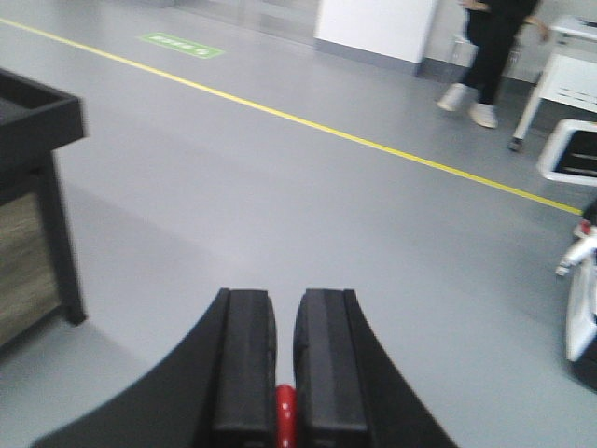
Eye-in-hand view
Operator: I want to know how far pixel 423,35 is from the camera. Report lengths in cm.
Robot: approximately 369.4 centimetres
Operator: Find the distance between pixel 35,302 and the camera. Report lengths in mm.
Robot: approximately 1199 millimetres
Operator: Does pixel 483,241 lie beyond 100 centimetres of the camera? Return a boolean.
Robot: true
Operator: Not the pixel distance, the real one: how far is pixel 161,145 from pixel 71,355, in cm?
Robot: approximately 136.2 centimetres
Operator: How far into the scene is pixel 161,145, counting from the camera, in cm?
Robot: approximately 245.4 centimetres
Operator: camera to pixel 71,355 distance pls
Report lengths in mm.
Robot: approximately 1314 millimetres
